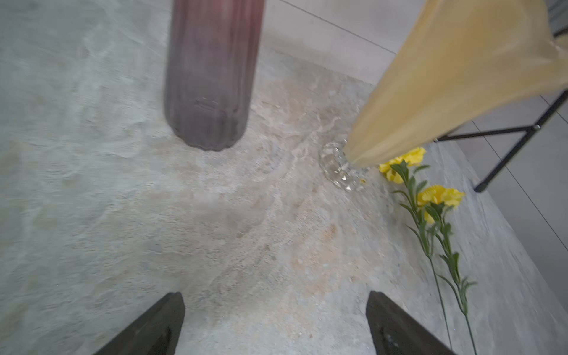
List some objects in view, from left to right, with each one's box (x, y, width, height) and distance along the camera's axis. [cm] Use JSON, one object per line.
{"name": "dark purple vase", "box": [164, 0, 100, 151], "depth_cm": 16.4}
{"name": "yellow artificial flower", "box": [379, 147, 47, 37], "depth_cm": 35.1}
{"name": "yellow artificial flower", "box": [417, 185, 48, 38], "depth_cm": 33.2}

